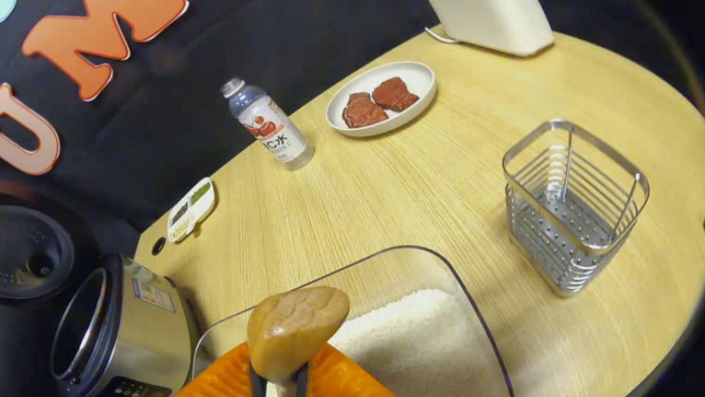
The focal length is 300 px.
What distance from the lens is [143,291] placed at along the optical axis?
25.6cm

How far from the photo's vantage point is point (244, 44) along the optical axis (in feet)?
1.78

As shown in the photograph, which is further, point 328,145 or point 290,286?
point 328,145

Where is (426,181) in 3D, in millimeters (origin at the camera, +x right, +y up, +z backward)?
(87, 22, -338)

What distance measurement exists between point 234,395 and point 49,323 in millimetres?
539

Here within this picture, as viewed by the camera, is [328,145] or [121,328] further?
[328,145]

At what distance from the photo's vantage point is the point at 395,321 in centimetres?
24.3

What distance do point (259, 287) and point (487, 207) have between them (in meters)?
0.29

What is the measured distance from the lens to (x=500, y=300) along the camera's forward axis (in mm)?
210

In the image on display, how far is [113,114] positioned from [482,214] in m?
0.77

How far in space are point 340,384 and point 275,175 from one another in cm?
47.0

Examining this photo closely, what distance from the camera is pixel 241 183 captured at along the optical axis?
1.877ft

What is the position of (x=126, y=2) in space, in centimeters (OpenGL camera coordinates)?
(-43.0, 49.7, -35.3)

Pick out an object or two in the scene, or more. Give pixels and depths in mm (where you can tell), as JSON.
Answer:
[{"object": "table", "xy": [421, 182], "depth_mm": 341}, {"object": "small bottle", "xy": [269, 125], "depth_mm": 417}, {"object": "wooden spoon", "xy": [296, 326]}, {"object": "open rice cooker", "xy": [118, 333], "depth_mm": 182}, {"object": "wire chopstick holder", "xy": [572, 204]}]

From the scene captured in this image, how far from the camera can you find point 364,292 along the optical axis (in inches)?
10.93

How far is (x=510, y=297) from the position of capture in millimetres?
207

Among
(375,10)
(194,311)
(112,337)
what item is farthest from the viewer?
(375,10)

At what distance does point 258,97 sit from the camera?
1.302 ft
